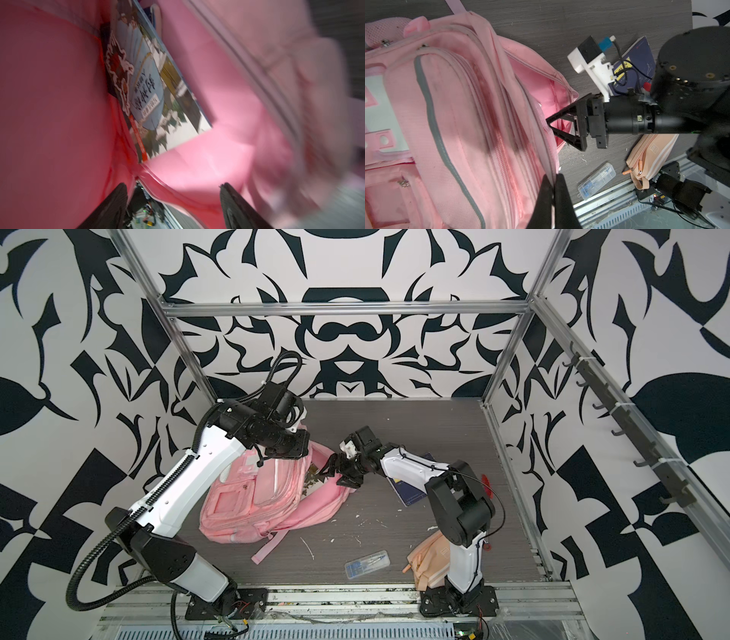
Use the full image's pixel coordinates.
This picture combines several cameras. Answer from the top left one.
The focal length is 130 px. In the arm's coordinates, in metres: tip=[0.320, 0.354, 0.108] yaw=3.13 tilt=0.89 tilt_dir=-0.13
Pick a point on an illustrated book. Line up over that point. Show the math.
Illustrated book: at (158, 94)
Going straight down, the gripper lands at: (219, 161)
Error right in the picture ≈ -0.093 m
Error up in the picture ≈ 0.044 m
Picture right, in the arm's axes = (cos(yaw), sin(yaw)) = (cos(3.13), sin(3.13)) = (-1.000, 0.012)
Picture up, in the arm's axes = (-sin(yaw), cos(yaw)) = (-0.012, -1.000)
Move = error right × picture right + error up × picture up = -0.093 × (-1.000, 0.012) + 0.044 × (-0.012, -1.000) = (0.092, -0.045) m
Goal = tip + move = (0.320, 0.354) + (0.092, -0.045) = (0.412, 0.309) m
Length of the move = √(0.092² + (-0.045)²) = 0.102 m
Lined up to begin with (within 0.02 m)? 0.102 ≥ 0.02, so no
